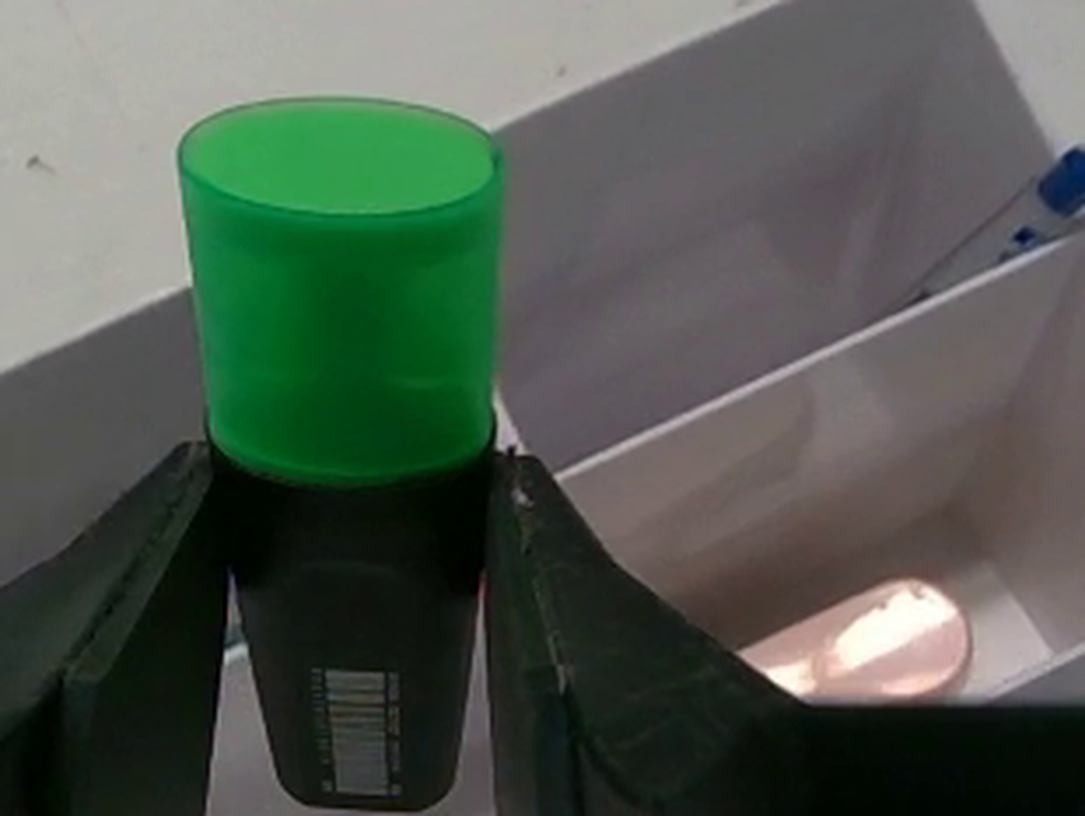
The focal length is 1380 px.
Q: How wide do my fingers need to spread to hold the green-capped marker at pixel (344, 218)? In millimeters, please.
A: 27 mm.
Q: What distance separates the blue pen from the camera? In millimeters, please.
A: 201 mm.
